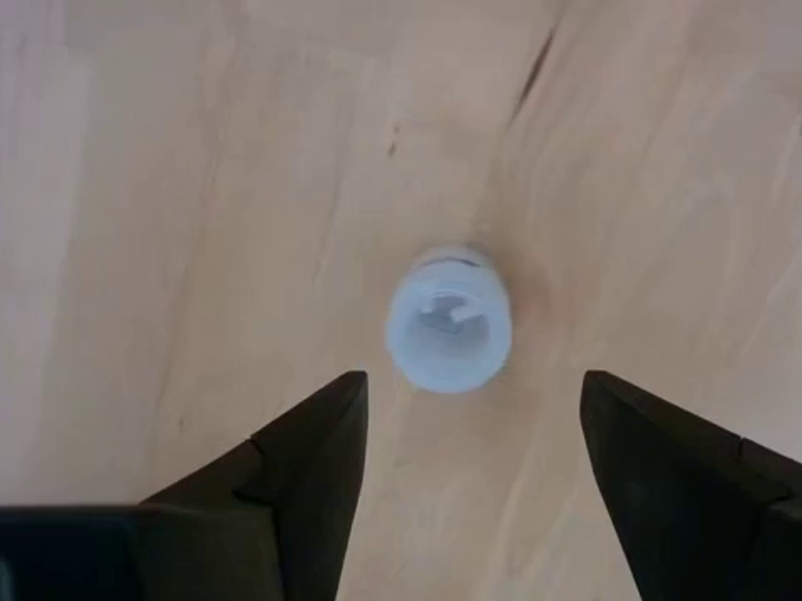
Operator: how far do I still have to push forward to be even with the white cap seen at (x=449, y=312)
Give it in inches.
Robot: 1.2 in
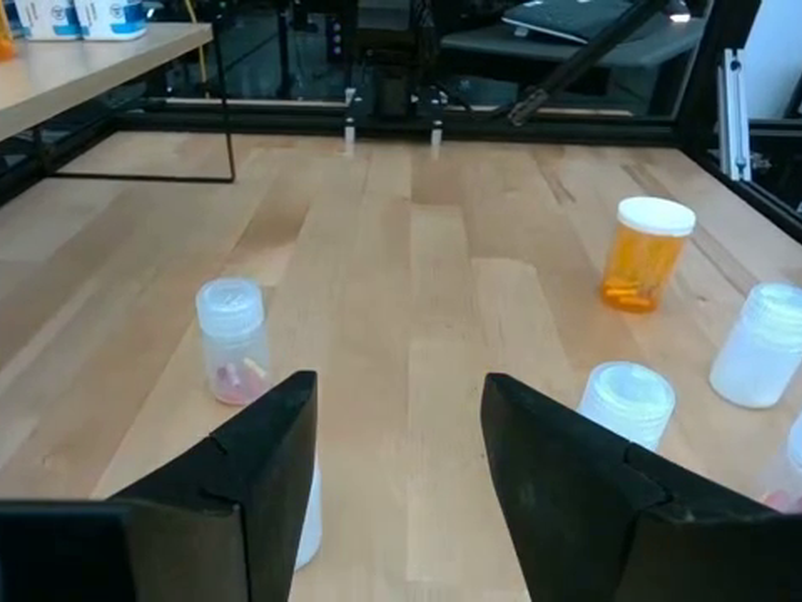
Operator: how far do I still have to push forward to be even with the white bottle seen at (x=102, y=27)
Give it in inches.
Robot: 13.1 in
